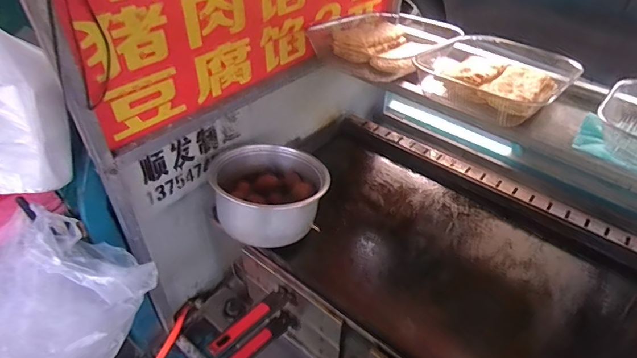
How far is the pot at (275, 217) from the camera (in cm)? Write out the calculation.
Edges: (207, 180), (330, 180)
Real size ≈ 26.8 cm
Size in the image = 330 - 207 = 123 px
Focal length ≈ 420 px
Distance = focal length · real size / size in the image = 420 · 26.8 / 123 = 91.5 cm
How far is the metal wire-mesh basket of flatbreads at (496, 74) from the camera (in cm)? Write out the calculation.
Edges: (414, 56), (557, 98)
Real size ≈ 32.6 cm
Size in the image = √((557 - 414)² + (98 - 56)²) = 149 px
Distance = focal length · real size / size in the image = 420 · 32.6 / 149 = 91.9 cm
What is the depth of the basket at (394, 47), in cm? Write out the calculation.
Edges: (306, 34), (464, 34)
Real size ≈ 39.2 cm
Size in the image = 464 - 306 = 158 px
Distance = focal length · real size / size in the image = 420 · 39.2 / 158 = 104.2 cm
